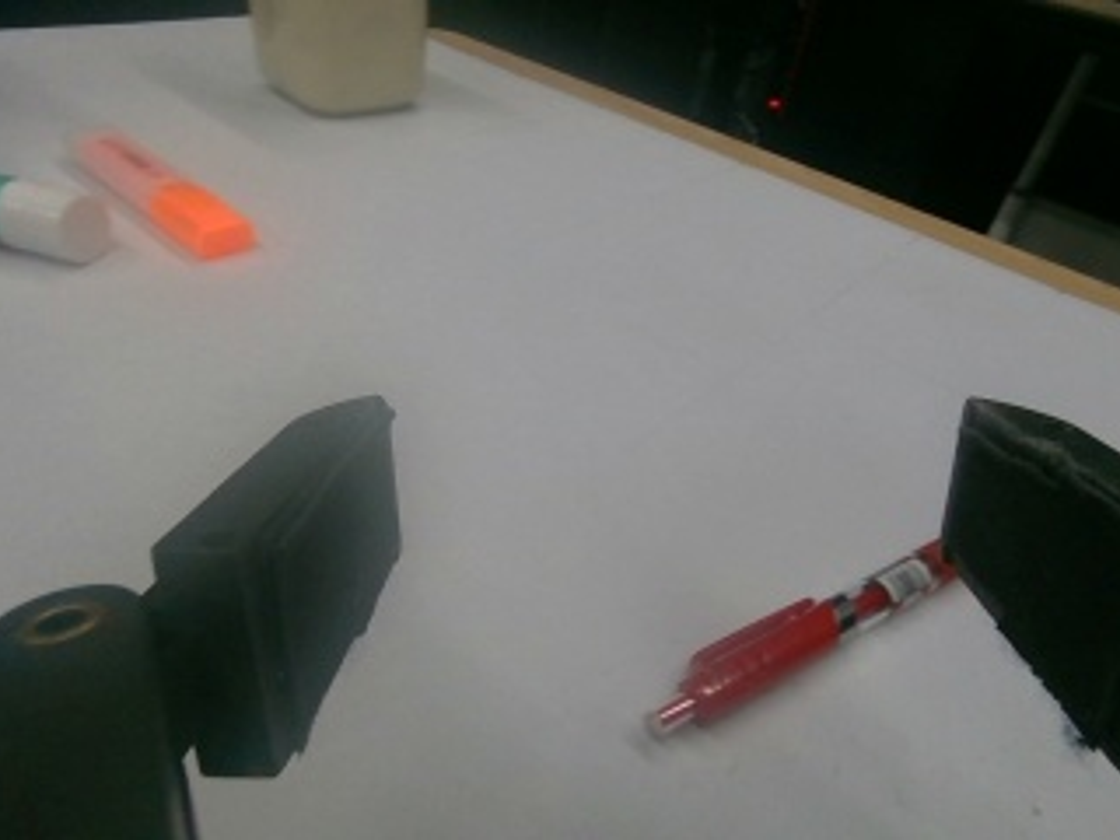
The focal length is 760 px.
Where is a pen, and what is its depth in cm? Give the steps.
Pixel: (740, 666)
Opposite edges: (779, 611), (807, 659)
Size in pixels = √((807 - 779)² + (659 - 611)²) = 56 px
True size ≈ 1.3 cm
Depth = focal length · true size / size in pixels = 760 · 1.3 / 56 = 17.6 cm
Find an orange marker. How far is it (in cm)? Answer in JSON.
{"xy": [197, 218], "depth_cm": 29.5}
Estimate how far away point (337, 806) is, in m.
0.146
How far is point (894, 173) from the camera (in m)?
1.663
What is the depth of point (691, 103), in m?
1.705
